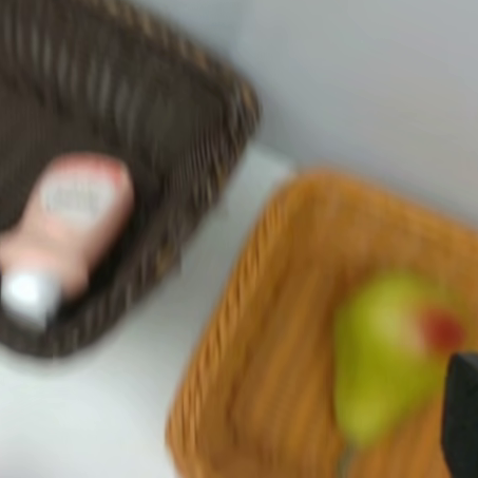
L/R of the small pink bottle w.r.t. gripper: Left.
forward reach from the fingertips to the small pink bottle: 9.2 inches.
